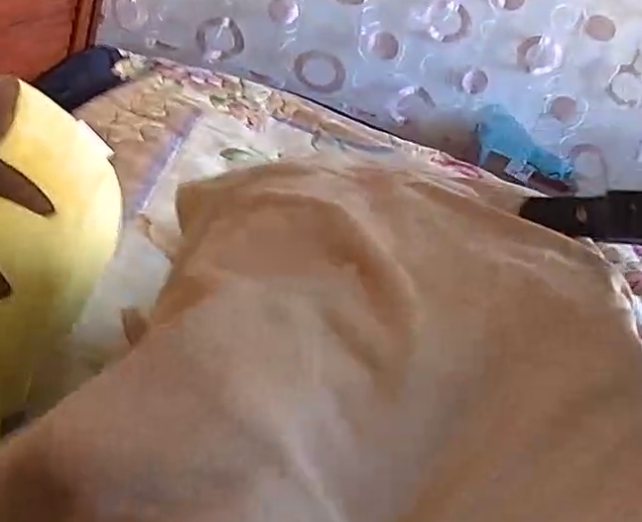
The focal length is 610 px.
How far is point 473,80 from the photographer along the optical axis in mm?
1853

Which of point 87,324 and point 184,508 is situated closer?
point 184,508

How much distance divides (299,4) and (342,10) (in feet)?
0.425

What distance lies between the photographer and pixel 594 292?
0.206m

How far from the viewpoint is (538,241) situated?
0.752ft

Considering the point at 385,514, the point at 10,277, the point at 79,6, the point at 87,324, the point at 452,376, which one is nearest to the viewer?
the point at 385,514

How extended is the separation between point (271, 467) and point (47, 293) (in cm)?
27.4

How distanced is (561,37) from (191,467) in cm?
198.7

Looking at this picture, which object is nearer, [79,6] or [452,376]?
[452,376]

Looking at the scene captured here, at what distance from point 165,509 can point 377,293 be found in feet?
0.288

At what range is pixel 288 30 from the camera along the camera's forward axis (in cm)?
181.6

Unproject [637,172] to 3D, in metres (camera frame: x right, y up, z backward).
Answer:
(1.058, 0.363, -1.895)

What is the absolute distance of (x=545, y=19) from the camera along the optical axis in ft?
5.697

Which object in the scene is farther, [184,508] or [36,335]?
[36,335]

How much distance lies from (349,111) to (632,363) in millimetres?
1811

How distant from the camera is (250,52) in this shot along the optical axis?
1857 millimetres

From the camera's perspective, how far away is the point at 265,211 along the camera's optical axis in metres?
0.199

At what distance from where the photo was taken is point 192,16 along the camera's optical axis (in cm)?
180.9

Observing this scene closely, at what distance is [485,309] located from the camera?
18.3 centimetres

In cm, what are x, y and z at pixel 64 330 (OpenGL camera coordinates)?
(-16.5, -3.9, -37.3)

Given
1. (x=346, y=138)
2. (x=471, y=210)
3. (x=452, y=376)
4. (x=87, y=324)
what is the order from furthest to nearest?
(x=346, y=138) → (x=87, y=324) → (x=471, y=210) → (x=452, y=376)

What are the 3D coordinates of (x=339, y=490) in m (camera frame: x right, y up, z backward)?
(0.004, -0.045, -0.115)

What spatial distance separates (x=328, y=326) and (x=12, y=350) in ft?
0.790
